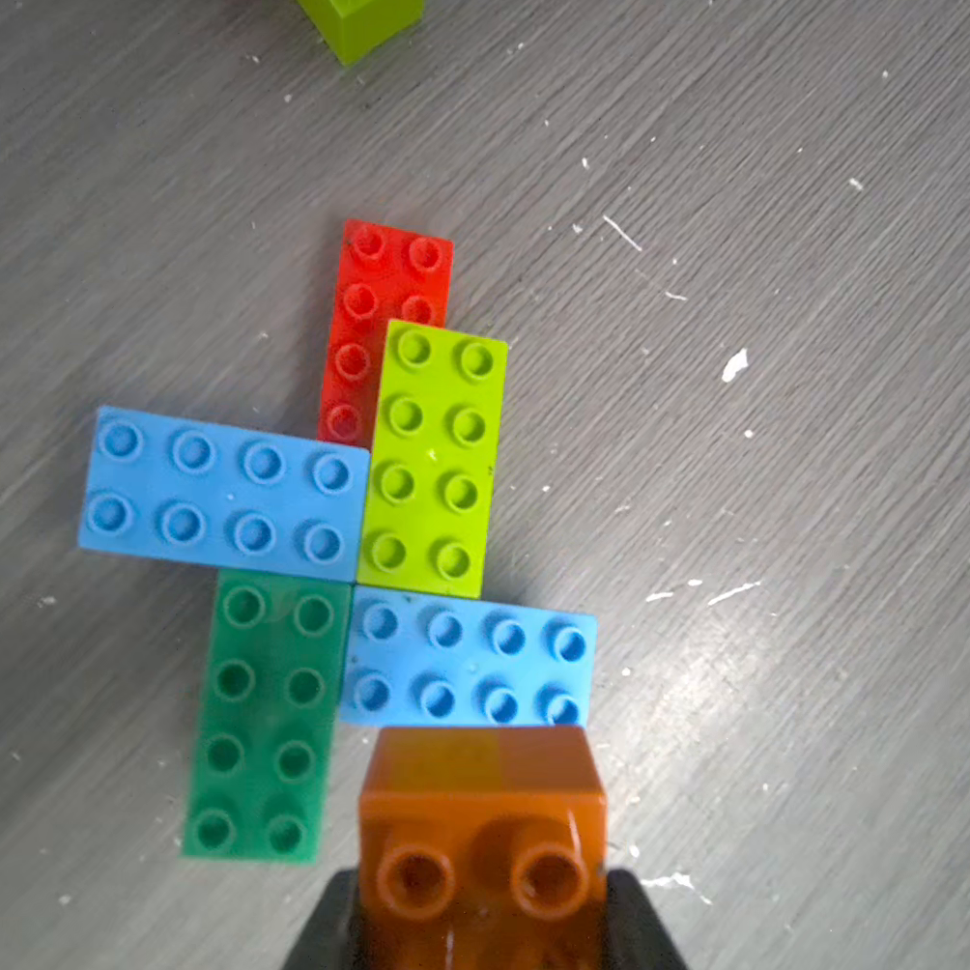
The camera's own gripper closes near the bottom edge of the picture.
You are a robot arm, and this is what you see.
How far is the small square orange plastic brick near <482, 792> displaced vertically from the end effector's aim, in the end effector frame? Answer in a sentence.
In the end effector's frame, the small square orange plastic brick near <482, 792>'s up/down displacement from the approach line is 1.0 inches up.
